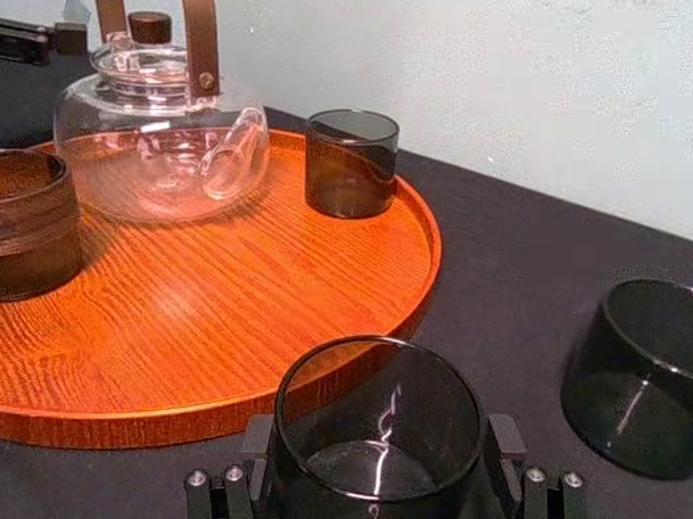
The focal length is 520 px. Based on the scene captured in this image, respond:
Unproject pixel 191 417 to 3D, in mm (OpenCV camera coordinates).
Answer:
(-61, 62, 205)

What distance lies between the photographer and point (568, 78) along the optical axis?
0.410 meters

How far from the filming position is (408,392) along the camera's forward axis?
191 mm

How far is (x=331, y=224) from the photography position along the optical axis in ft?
1.210

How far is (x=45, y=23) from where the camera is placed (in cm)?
80.4

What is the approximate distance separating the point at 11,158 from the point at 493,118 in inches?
14.24

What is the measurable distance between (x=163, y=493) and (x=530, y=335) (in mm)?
198

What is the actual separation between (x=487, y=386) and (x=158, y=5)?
621 millimetres

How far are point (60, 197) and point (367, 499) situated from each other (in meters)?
0.220

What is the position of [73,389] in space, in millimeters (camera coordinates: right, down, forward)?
(-119, 57, 229)

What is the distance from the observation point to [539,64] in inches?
16.46

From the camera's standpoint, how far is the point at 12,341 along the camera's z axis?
0.252 meters

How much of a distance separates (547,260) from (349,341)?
216mm

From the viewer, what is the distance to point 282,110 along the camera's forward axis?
1.970ft

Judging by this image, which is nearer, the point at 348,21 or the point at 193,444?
the point at 193,444

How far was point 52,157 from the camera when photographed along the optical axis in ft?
0.959

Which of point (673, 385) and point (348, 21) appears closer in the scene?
point (673, 385)

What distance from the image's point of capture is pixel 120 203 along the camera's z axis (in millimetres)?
332

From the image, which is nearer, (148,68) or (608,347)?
(608,347)

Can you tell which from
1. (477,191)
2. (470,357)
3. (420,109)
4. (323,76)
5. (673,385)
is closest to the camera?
(673,385)

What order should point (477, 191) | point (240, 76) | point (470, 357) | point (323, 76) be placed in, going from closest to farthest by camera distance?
point (470, 357)
point (477, 191)
point (323, 76)
point (240, 76)

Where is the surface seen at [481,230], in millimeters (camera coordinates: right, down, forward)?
(99, -21, 383)

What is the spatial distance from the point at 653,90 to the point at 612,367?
27.0 centimetres
